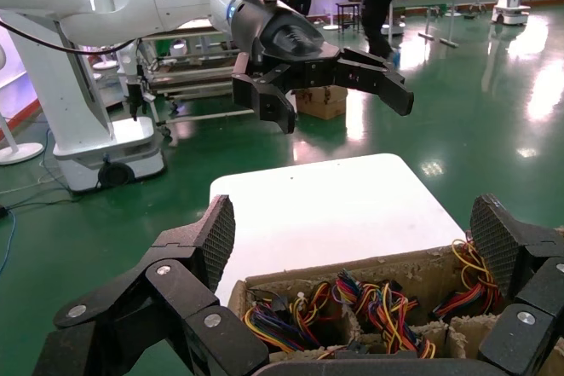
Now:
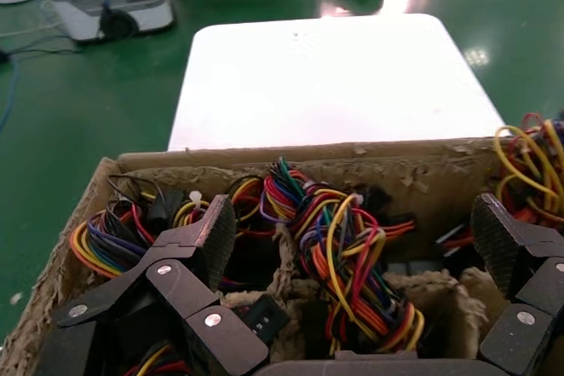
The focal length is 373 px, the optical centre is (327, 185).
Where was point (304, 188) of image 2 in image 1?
[356, 284]
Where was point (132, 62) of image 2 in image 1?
[127, 206]
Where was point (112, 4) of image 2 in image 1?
[111, 158]
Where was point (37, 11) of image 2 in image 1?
[37, 168]
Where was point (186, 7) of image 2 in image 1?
[174, 154]
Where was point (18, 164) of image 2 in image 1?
[12, 315]
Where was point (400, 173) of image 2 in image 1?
[405, 271]
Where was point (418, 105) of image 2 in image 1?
[396, 224]
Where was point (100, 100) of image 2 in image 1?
[96, 243]
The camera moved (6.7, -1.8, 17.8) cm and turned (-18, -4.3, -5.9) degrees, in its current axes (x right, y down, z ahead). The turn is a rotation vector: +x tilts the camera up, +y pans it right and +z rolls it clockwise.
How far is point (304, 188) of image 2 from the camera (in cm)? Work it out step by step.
Match in image 1: (356, 284)
Lens distortion: small
Corrected for the turn = (356, 284) rotated by (18, 4.3, 5.9) degrees = (379, 169)
Shift in x = 379 - 304 = 75 px
Pixels from centre = 379 - 327 = 52 px
Depth = (focal length * move right - pixels from centre * move ahead) / shift = (373 * 6.7 - 52 * 17.8) / 75 = (2499.1 - 925.6) / 75 = 1573.5 / 75 = 21.0 cm
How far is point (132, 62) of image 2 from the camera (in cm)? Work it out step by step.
Match in image 1: (127, 206)
Lens distortion: small
Corrected for the turn = (127, 206) rotated by (18, 4.3, 5.9) degrees = (160, 68)
Shift in x = 160 - 132 = 28 px
Pixels from centre = 160 - 327 = -167 px
Depth = (focal length * move right - pixels from centre * move ahead) / shift = (373 * 6.7 - (-167) * 17.8) / 28 = (2499.1 - (-2972.6)) / 28 = 5471.7 / 28 = 195.4 cm
